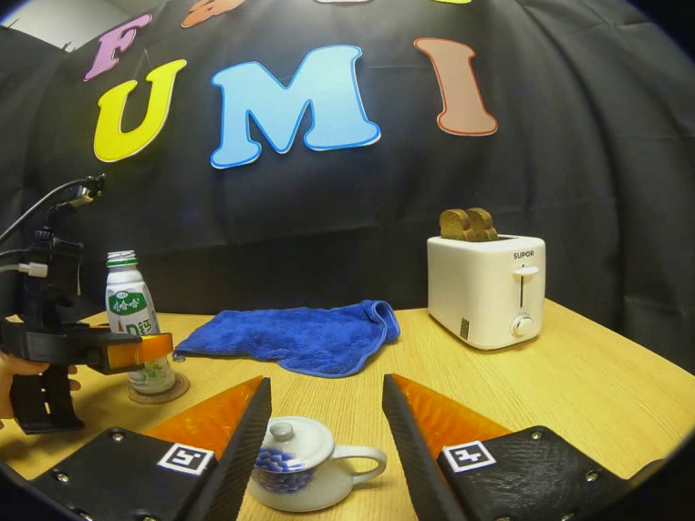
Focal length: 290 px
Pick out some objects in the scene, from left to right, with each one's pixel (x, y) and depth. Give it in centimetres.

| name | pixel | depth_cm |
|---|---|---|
| yellow letter U | [110, 144] | 58.3 |
| white green bottle | [129, 308] | 26.8 |
| blue letter M | [325, 80] | 53.6 |
| blue towel | [337, 342] | 41.7 |
| white toaster | [489, 294] | 32.7 |

